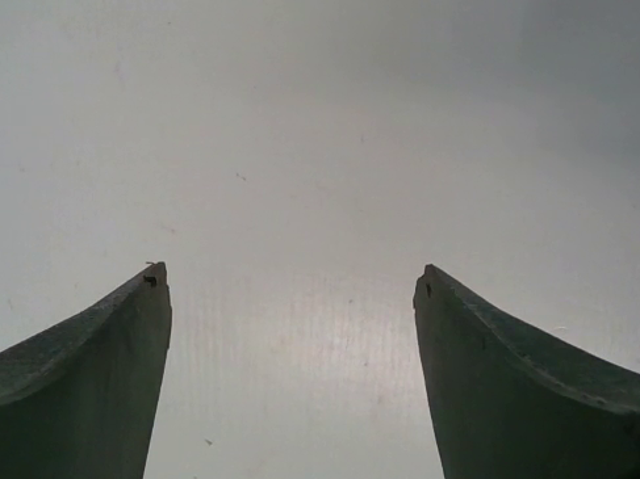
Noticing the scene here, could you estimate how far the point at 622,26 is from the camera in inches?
6.73

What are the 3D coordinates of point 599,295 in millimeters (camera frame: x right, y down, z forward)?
(92, 18, 191)

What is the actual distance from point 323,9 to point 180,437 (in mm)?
230

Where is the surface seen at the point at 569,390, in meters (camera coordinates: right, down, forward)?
(0.032, 0.019, 0.074)

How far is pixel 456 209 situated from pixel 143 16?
0.172 metres

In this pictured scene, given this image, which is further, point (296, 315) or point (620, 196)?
point (296, 315)

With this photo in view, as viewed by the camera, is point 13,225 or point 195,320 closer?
point 195,320

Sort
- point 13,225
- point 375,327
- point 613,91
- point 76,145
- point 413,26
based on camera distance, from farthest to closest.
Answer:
point 13,225, point 76,145, point 375,327, point 413,26, point 613,91

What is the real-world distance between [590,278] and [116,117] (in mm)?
227

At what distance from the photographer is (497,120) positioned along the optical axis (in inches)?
7.64

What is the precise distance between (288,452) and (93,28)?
0.230 metres

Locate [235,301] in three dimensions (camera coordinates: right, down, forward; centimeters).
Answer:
(-4.0, 2.9, 26.8)

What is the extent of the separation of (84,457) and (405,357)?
0.525ft

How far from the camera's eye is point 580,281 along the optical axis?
193 millimetres

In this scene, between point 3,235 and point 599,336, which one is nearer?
point 599,336

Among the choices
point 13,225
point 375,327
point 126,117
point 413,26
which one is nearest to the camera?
point 413,26

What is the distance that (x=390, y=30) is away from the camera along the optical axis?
20.5 centimetres

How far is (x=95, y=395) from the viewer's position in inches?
3.59

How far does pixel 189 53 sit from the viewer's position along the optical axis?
252mm

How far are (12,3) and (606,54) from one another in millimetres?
301

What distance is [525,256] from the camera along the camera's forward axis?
0.200 m

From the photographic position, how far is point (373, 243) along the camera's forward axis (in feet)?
0.745

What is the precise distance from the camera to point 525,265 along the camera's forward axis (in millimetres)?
201
